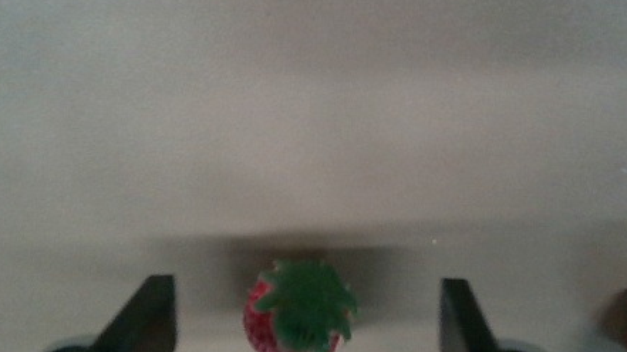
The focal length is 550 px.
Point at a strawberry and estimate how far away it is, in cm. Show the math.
Position in the image: (299, 308)
Opposite edges: (254, 348), (340, 280)
Apparent span = sqrt((340 - 254)^2 + (348 - 280)^2) = 110 px
Real span: about 3.0 cm
Depth = focal length * real span / apparent span = 550 * 3.0 / 110 = 15.0 cm
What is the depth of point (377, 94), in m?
0.160
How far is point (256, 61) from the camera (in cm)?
15.7
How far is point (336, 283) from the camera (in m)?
0.163
